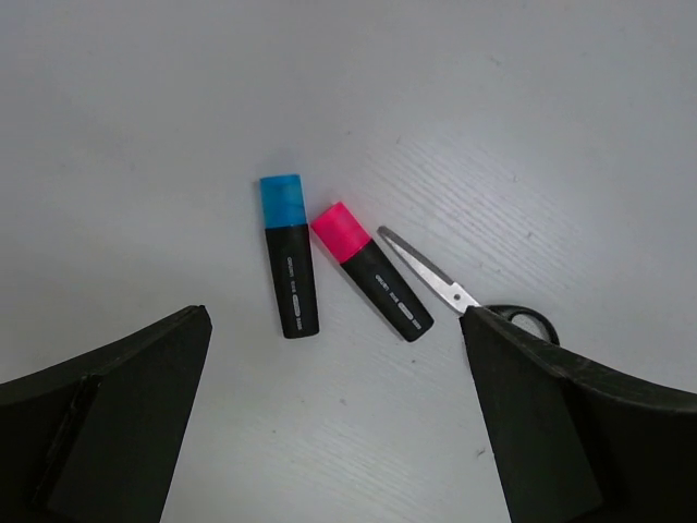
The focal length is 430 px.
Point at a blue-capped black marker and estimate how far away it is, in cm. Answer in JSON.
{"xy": [281, 191], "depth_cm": 26.1}
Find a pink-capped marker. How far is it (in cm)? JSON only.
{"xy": [340, 231], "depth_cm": 26.8}
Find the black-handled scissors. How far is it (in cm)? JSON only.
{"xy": [441, 283], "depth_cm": 29.3}
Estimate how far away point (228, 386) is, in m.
0.282
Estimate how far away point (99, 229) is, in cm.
26.4
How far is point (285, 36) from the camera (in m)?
0.270
